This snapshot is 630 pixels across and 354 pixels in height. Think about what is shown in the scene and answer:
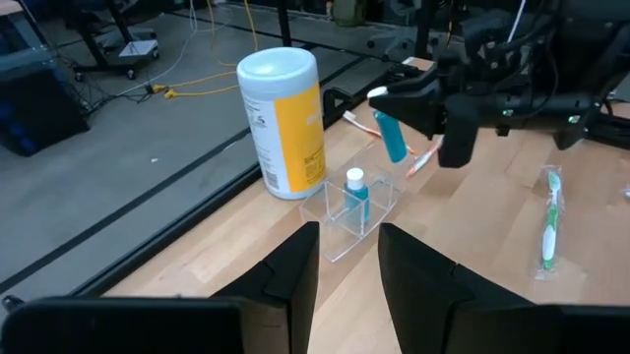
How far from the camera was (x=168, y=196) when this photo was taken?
1.858 m

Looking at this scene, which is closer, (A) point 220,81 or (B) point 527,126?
(B) point 527,126

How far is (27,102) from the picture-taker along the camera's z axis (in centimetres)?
215.6

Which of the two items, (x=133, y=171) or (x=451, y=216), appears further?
(x=133, y=171)

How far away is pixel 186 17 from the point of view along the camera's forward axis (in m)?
4.646

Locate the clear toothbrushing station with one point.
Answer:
(358, 203)

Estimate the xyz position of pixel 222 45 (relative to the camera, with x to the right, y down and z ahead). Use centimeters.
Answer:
(-109.0, -154.3, 363.1)

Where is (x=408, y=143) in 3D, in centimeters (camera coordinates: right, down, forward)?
(17.5, -7.3, 62.1)

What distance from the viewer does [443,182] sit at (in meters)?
0.535

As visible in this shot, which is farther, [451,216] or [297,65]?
[451,216]

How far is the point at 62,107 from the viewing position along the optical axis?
2324mm

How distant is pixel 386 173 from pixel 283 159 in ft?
0.634

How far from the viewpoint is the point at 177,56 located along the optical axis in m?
3.497

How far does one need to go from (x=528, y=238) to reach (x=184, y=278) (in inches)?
18.87

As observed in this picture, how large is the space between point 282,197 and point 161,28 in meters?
4.807

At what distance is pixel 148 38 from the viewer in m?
3.668

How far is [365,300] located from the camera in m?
0.393

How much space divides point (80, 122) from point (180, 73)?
1052 millimetres
